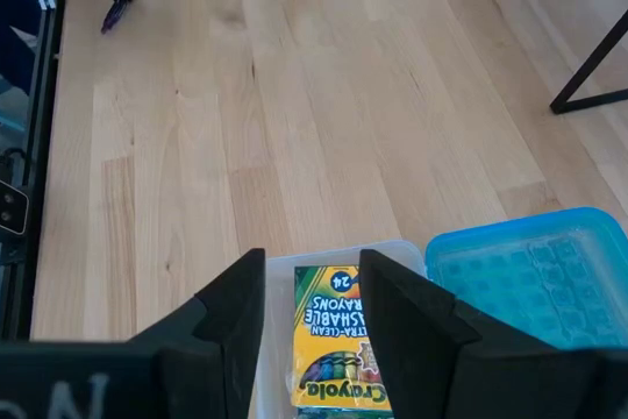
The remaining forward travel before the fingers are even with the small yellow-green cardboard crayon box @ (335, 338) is five inches.
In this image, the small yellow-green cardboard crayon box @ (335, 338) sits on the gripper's right.
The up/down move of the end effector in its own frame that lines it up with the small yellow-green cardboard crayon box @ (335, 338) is five inches down.
